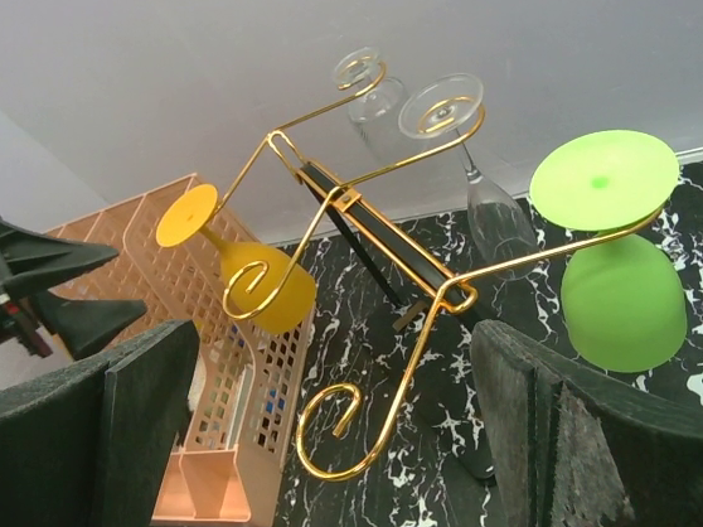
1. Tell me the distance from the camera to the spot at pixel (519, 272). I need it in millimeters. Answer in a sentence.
Seen from the camera, the spot at pixel (519, 272) lies at a depth of 609 mm.
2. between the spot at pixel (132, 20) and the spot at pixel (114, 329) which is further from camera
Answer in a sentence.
Between the spot at pixel (114, 329) and the spot at pixel (132, 20), the one that lies farther from the camera is the spot at pixel (132, 20).
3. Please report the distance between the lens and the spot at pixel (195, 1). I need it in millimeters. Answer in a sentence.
The picture puts the spot at pixel (195, 1) at a depth of 608 mm.
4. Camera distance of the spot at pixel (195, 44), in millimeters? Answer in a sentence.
The range from the camera to the spot at pixel (195, 44) is 653 mm.
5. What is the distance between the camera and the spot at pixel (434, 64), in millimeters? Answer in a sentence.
The spot at pixel (434, 64) lies at roughly 605 mm from the camera.
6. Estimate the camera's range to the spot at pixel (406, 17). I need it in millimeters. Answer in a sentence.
The spot at pixel (406, 17) appears at a camera distance of 569 mm.
